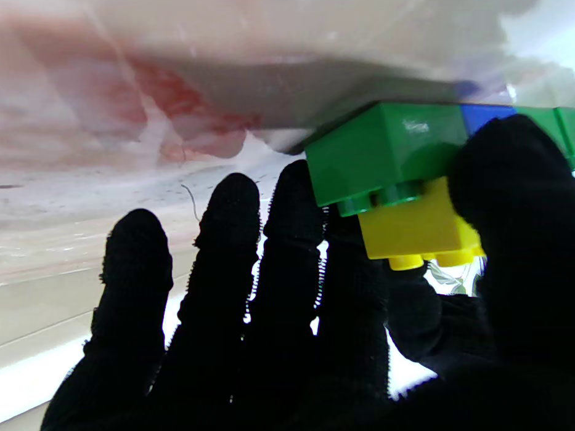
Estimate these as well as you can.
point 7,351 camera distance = 35.9 centimetres
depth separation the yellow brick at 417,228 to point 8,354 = 27.2 centimetres
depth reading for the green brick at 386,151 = 7.6 centimetres
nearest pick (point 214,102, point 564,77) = point 214,102
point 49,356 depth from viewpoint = 37.8 centimetres
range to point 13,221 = 11.4 centimetres
